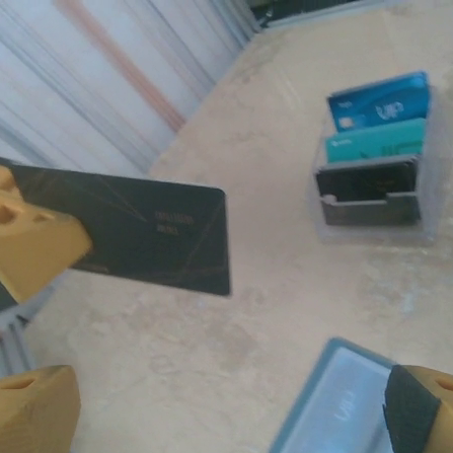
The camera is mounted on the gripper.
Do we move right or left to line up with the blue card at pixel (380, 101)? right
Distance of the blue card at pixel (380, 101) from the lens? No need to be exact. 0.35 metres
